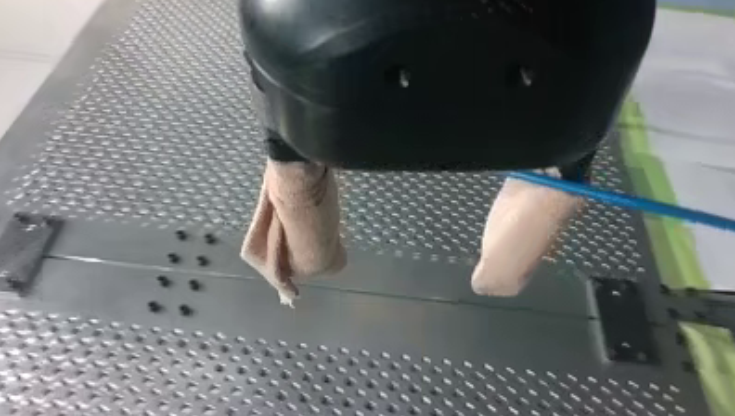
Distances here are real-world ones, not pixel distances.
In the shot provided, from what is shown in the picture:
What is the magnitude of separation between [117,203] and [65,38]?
14.38 inches

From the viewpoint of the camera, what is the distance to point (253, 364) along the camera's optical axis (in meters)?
0.53

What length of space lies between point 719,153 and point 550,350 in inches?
17.39

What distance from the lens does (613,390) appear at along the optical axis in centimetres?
53.4

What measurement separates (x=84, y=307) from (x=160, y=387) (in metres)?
0.12

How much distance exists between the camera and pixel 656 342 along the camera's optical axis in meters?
0.57

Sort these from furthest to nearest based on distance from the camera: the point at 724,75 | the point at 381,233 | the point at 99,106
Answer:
the point at 724,75 > the point at 99,106 > the point at 381,233

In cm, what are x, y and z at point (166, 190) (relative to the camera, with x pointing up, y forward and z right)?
(2.1, 67.4, -23.7)

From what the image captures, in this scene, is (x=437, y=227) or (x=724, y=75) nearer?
(x=437, y=227)

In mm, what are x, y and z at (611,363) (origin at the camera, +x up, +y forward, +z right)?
(-154, 553, 243)

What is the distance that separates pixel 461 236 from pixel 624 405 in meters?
0.24

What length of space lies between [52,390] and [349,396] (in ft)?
0.86

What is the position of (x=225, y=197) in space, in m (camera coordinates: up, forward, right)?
(0.012, 0.672, -0.167)

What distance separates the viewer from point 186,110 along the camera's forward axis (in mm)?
772

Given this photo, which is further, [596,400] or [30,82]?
[30,82]

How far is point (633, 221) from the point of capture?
26.93 inches

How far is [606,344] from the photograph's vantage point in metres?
0.56

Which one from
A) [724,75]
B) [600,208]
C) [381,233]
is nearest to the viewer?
[381,233]

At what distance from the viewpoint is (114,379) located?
1.687 feet

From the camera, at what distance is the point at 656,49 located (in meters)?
0.96

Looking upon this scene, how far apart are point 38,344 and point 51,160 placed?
0.26 meters

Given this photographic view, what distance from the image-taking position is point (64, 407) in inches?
19.47

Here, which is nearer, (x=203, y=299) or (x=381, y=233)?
(x=203, y=299)
